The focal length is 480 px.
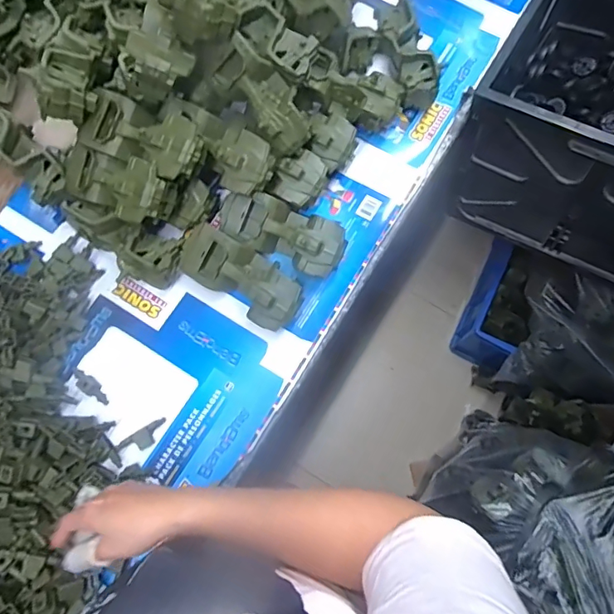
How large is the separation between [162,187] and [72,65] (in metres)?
0.193

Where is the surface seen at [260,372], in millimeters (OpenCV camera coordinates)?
(-63, 90, 665)

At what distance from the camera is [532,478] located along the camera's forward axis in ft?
2.878

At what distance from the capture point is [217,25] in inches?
22.36

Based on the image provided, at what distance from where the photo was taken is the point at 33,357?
2.072 ft

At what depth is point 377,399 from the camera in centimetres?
144.3

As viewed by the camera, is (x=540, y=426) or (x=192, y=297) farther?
(x=540, y=426)

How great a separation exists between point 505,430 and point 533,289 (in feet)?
1.121

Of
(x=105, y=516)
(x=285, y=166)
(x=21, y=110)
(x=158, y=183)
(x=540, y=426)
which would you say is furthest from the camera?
(x=540, y=426)

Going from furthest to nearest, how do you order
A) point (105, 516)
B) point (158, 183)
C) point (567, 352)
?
1. point (567, 352)
2. point (158, 183)
3. point (105, 516)

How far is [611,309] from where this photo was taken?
0.966m

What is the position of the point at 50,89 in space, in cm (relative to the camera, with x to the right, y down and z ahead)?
(-30.5, -25.9, 57.5)

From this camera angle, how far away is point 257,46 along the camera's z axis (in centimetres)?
64.6

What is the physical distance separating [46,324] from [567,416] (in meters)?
1.029

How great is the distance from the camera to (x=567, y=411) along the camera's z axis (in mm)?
1057

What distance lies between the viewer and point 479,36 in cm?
83.5

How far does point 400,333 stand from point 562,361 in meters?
0.499

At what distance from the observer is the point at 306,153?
68.0cm

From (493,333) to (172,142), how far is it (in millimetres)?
918

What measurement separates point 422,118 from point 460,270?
2.333 ft

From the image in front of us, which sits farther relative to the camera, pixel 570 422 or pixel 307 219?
pixel 570 422

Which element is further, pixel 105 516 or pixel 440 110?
pixel 440 110

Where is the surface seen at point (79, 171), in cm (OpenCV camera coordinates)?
(-30.9, -18.4, 65.5)
